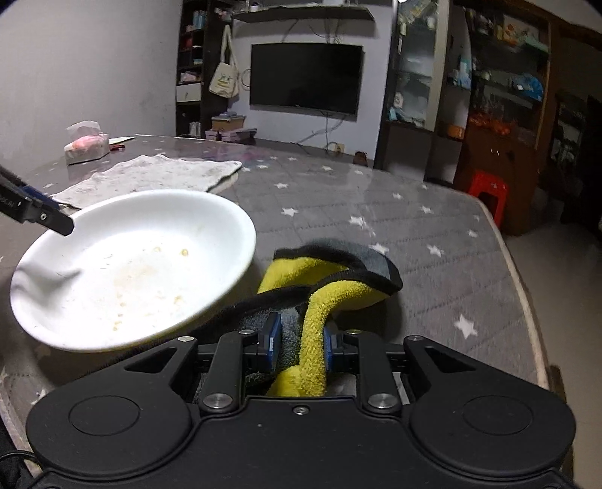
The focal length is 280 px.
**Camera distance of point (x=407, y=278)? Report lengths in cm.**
26.2

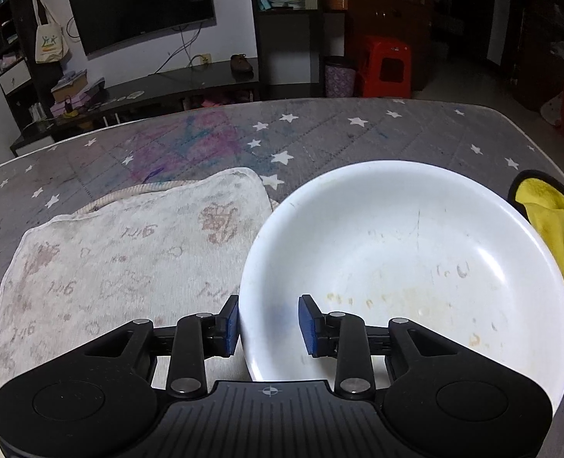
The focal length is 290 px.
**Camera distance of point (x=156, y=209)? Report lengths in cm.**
24.9

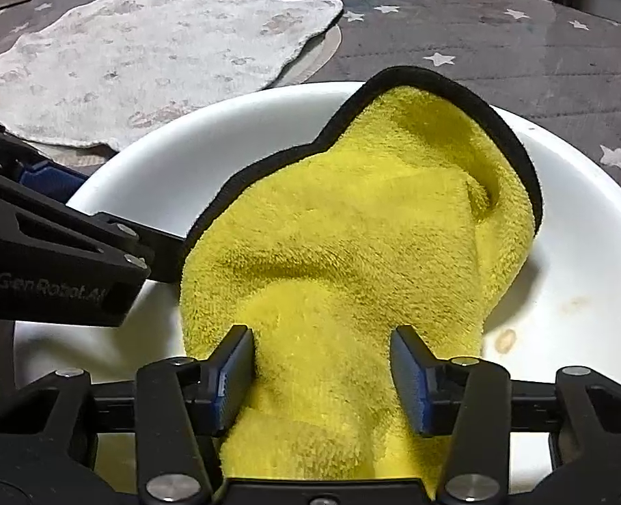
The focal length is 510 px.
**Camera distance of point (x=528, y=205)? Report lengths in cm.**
17.1

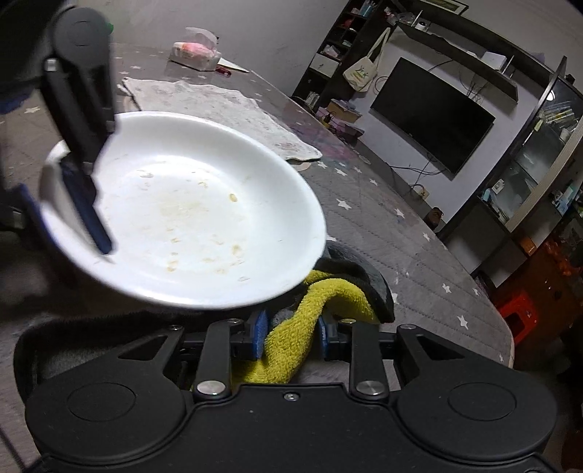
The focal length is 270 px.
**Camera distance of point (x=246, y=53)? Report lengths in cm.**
191.9

